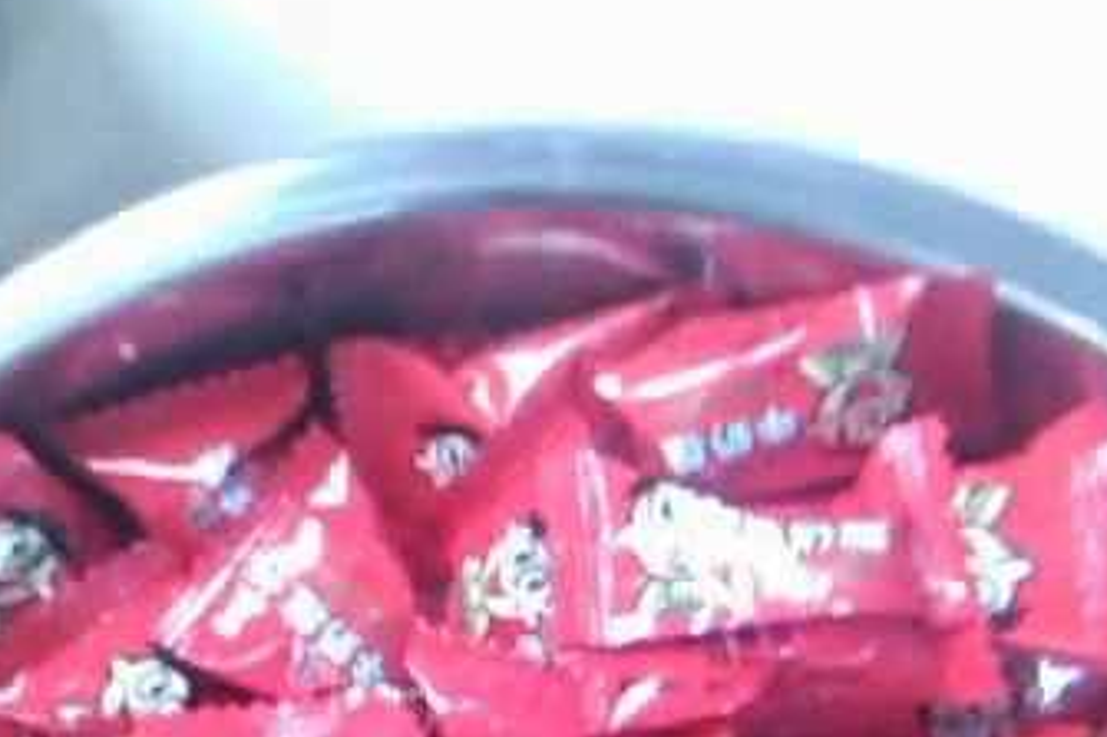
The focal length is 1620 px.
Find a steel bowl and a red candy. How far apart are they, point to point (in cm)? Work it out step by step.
Steel bowl: at (454, 229), depth ≈ 17.3 cm
Red candy: at (176, 454), depth ≈ 18.6 cm
Gap in the image plane ≈ 3.9 cm
Depth gap = 18.6 - 17.3 = 1.3 cm
Straight-line distance = √(gap in the image plane² + depth gap²) = √(3.9² + 1.3²) = 4.1 cm
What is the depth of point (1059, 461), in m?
0.167
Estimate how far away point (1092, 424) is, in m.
0.166
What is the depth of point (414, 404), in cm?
18.7
